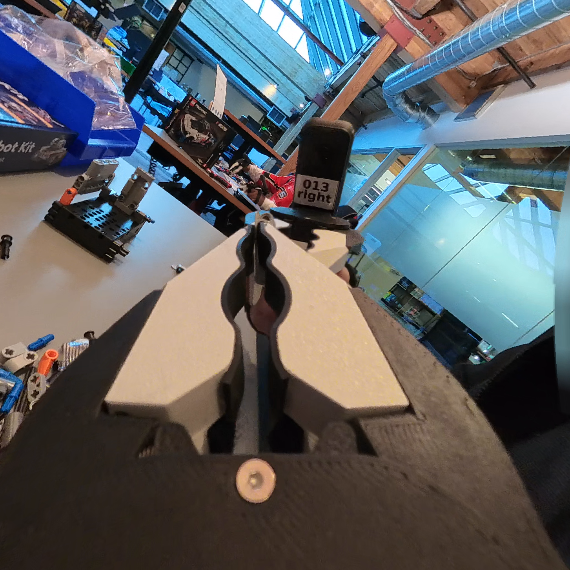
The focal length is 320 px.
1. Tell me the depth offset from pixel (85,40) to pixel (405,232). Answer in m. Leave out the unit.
3.1
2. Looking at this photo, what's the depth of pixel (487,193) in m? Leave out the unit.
4.2
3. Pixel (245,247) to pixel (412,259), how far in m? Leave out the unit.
3.3
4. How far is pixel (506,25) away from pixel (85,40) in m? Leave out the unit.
2.8
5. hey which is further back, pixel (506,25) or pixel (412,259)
pixel (412,259)
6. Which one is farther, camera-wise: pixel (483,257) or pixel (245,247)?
pixel (483,257)
